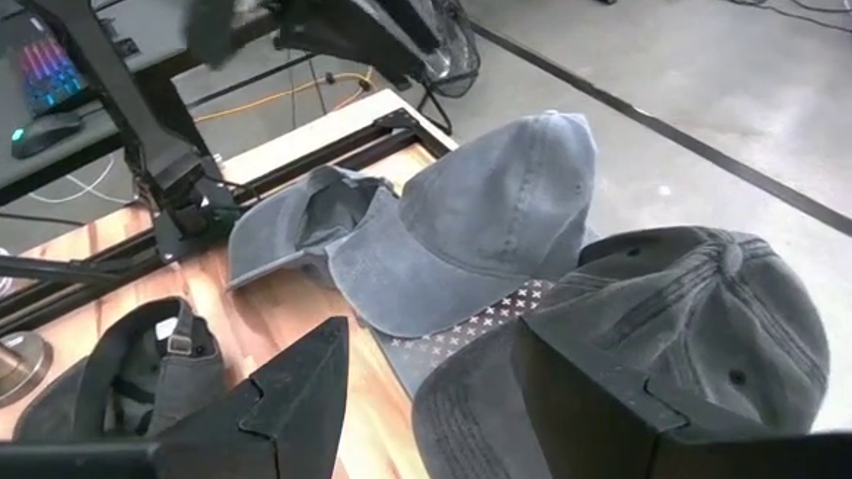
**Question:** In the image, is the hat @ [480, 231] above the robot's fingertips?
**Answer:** Yes.

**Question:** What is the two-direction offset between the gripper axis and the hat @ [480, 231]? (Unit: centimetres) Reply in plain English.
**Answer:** To line the gripper up with the hat @ [480, 231] in its own frame, it should move 5.6 cm to the right and 5.8 cm down.

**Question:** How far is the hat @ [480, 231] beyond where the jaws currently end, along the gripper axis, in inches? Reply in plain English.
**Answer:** The fingertips would come level with the hat @ [480, 231] after a forward move of 10.0 in.

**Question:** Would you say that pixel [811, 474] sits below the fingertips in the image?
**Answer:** Yes.

